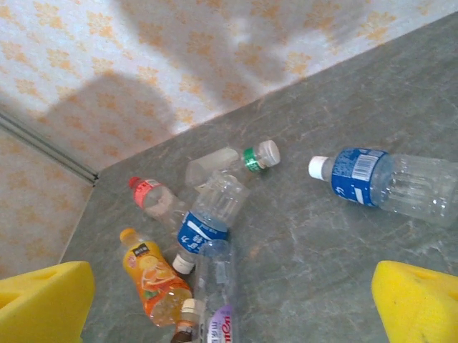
Which side, left or right, should the arm veer to avoid clipping the red-capped bottle at [153, 196]? -> Right
In the camera's view, should the gripper head right or left to get from the red-capped bottle at [153, 196] to the blue-labelled bottle at [379, 179]? -> Right
